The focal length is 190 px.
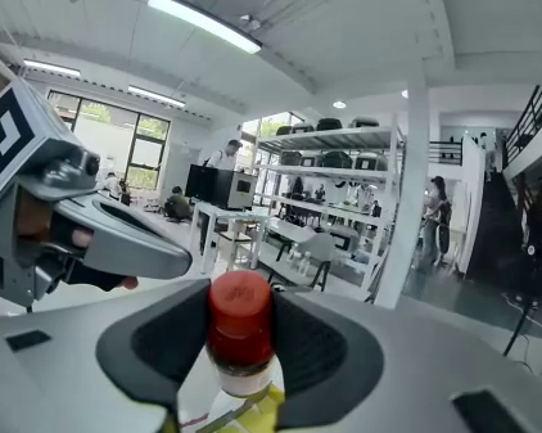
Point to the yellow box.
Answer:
[244, 425]

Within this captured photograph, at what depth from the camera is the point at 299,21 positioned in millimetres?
1414

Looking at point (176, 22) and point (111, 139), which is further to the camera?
point (111, 139)

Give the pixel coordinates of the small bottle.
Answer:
(239,310)

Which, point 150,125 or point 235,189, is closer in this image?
point 235,189

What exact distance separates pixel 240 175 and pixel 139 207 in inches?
139.47

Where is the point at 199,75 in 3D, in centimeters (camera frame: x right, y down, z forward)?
(-120.9, -249.4, 271.6)

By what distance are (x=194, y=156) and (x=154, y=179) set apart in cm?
138.1

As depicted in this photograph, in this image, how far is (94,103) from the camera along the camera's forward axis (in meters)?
3.20

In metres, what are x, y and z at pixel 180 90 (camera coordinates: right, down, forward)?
(-1.732, -2.453, 3.024)

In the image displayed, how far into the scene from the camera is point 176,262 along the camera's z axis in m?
0.13

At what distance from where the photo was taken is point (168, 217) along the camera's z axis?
4.04 metres

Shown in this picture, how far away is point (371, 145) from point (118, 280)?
2.62 metres

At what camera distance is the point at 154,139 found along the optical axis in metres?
4.56

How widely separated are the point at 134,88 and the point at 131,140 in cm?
200.9

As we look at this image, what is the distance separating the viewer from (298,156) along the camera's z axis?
250.4cm

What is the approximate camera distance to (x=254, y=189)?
8.224 ft

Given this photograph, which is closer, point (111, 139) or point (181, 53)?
point (181, 53)

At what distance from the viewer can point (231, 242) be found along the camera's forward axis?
2.43m
